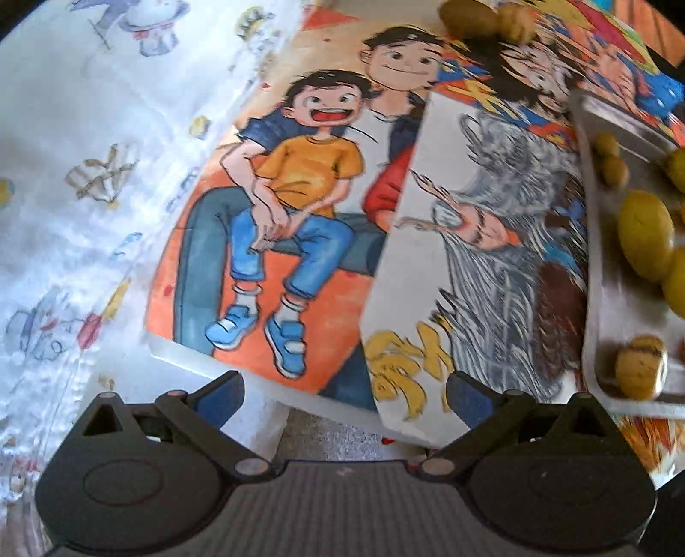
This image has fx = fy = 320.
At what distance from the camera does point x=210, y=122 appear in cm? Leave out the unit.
16.0
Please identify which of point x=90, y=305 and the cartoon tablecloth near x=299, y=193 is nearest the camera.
point x=90, y=305
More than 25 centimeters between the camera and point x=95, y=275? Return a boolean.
False
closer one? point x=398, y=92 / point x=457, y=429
point x=457, y=429
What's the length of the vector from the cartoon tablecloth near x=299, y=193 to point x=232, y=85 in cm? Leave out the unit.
9.0
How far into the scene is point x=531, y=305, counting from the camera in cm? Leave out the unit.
17.7
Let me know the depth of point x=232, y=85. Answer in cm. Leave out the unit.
15.8
